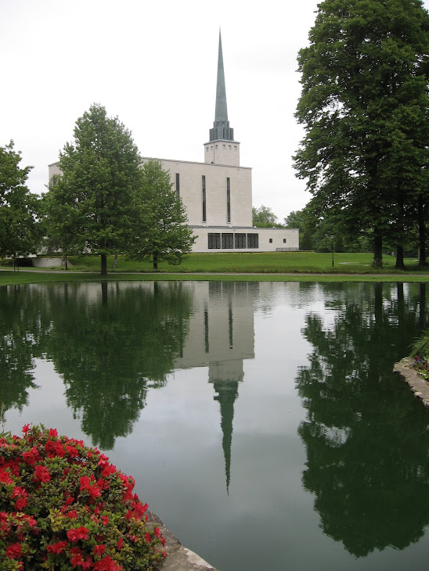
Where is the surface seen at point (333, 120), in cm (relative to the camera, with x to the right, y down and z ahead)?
(813, -1129, 3528)

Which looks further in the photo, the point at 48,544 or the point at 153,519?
the point at 153,519

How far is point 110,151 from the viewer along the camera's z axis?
1476 inches

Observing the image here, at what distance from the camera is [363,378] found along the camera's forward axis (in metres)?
8.58

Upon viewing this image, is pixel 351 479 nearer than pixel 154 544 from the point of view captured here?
No

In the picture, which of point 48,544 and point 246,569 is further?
point 246,569

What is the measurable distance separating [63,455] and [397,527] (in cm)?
275

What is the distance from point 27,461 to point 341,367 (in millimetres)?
6912

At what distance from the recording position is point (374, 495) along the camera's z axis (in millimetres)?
4715

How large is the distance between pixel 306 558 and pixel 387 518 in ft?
3.09

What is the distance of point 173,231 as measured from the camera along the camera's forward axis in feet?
152

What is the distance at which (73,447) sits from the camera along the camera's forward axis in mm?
3689

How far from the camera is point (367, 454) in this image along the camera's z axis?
5594 millimetres

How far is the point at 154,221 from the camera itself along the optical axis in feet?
150

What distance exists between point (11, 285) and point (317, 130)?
23266mm

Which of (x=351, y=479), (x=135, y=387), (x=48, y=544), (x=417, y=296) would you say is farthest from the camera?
(x=417, y=296)

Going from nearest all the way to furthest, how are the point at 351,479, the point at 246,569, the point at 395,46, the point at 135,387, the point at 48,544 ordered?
1. the point at 48,544
2. the point at 246,569
3. the point at 351,479
4. the point at 135,387
5. the point at 395,46

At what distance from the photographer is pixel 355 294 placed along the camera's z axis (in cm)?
2288

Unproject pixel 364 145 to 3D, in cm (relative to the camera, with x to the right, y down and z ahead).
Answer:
(972, -911, 3338)

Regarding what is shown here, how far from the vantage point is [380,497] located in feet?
15.4

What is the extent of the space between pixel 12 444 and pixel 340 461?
338 centimetres

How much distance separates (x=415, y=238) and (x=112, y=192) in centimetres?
2263

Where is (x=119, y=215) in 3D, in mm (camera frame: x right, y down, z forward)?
(-7077, -5213, 38312)
